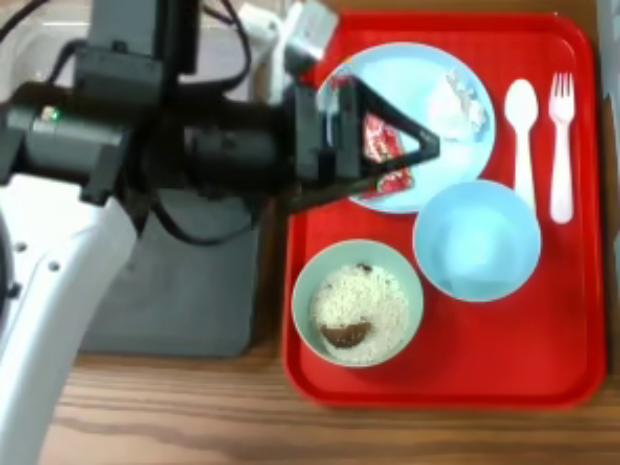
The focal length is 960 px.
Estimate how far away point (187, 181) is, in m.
0.593
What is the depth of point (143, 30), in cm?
52.1
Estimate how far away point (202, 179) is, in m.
0.578
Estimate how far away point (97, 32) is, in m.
0.524
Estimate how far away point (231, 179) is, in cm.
58.4
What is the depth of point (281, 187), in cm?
58.7
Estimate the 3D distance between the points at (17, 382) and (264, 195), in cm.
22.7
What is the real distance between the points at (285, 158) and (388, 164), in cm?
6.3
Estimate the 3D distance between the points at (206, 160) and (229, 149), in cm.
1.5
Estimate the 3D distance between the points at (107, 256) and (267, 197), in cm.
15.1
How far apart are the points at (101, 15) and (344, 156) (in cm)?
15.4
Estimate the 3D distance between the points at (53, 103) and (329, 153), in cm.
16.1
